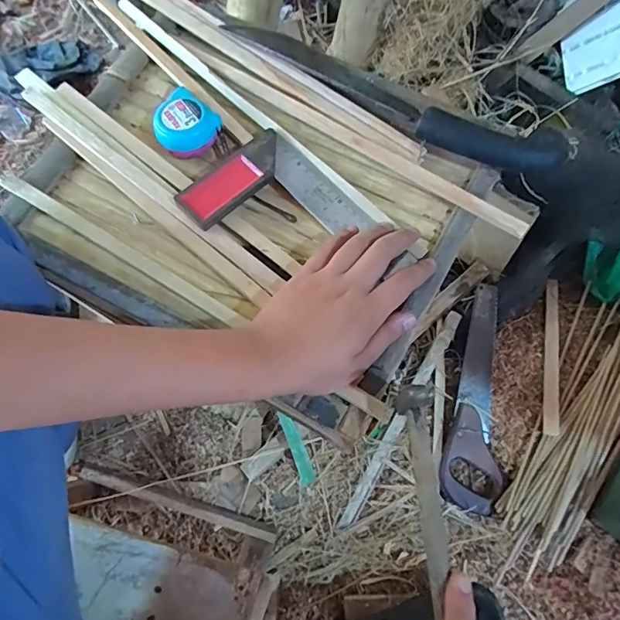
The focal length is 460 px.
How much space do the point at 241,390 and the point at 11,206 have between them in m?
0.301

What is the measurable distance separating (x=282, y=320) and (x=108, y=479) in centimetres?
51.0

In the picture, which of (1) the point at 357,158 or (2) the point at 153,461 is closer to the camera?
(1) the point at 357,158

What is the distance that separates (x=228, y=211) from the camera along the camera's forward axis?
0.414m

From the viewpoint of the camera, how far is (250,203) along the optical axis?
430 millimetres

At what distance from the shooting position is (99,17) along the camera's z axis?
104.4 centimetres

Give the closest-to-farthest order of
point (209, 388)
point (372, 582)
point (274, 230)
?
1. point (209, 388)
2. point (274, 230)
3. point (372, 582)

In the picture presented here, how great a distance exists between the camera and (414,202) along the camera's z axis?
1.434ft

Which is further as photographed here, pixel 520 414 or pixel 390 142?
pixel 520 414

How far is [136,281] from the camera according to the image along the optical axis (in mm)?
420

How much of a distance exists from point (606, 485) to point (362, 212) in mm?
557

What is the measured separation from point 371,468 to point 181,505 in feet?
0.975

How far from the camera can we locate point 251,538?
685 mm

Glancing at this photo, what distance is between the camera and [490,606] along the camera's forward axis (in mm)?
581

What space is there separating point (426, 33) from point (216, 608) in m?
0.909

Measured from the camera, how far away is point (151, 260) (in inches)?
16.49

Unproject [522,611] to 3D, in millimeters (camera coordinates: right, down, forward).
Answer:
(310, 442, 671)

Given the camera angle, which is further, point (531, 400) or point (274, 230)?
point (531, 400)

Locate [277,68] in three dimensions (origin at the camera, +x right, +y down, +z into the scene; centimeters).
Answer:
(-3.3, -24.4, 46.3)

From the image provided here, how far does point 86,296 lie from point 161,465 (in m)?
0.402

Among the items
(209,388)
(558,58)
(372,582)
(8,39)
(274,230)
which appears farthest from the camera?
(8,39)

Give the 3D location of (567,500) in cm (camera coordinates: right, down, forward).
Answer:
(37.0, 27.4, 65.8)

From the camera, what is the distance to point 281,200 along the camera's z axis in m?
0.438
